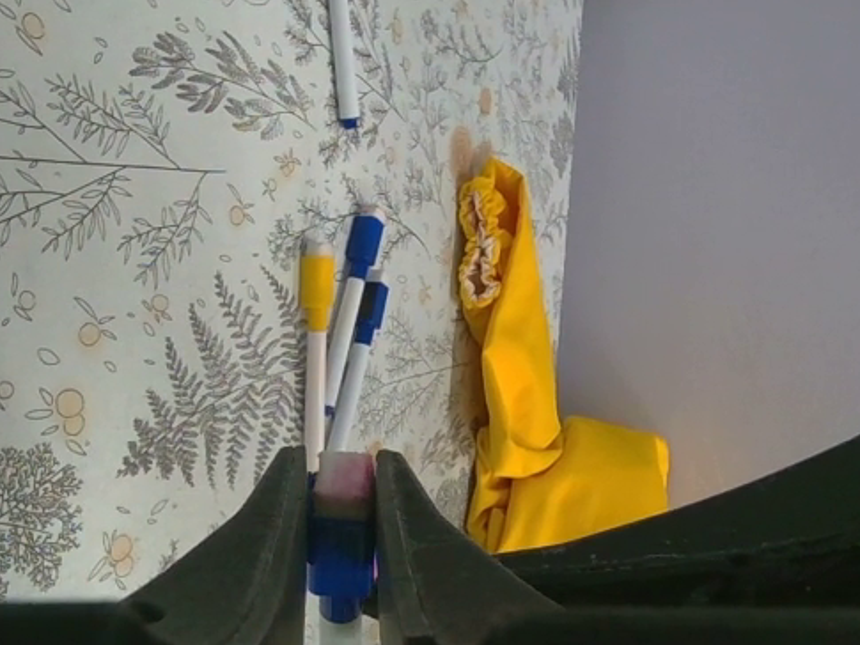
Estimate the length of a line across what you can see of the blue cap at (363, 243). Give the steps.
Real size ≈ 3.2 cm
Endpoints: (355, 275), (371, 215)
Apparent size = √((371 - 355)² + (275 - 215)²) = 62 px
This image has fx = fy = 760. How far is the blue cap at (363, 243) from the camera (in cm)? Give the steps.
Depth = focal length × real size / apparent size = 760 × 3.2 / 62 = 39.2 cm
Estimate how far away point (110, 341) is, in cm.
26.5
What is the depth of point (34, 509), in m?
0.245
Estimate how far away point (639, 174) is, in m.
0.729
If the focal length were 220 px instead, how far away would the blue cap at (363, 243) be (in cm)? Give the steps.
Depth = focal length × real size / apparent size = 220 × 3.2 / 62 = 11.4 cm
